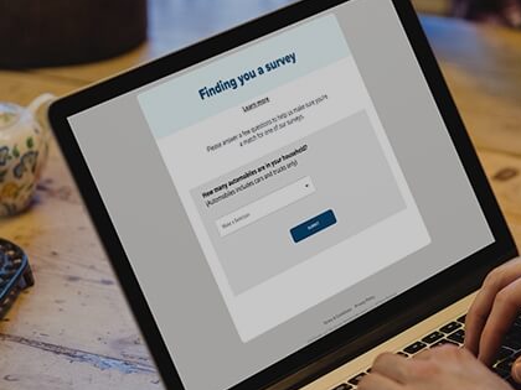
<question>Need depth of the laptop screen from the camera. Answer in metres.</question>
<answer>1.44 m.</answer>
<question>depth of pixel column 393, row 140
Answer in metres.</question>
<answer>I'd estimate 1.52 m.</answer>
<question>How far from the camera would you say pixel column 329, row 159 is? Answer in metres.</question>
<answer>About 1.48 m from the camera.</answer>
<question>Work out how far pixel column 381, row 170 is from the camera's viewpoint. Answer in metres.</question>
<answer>It's 1.51 m away.</answer>
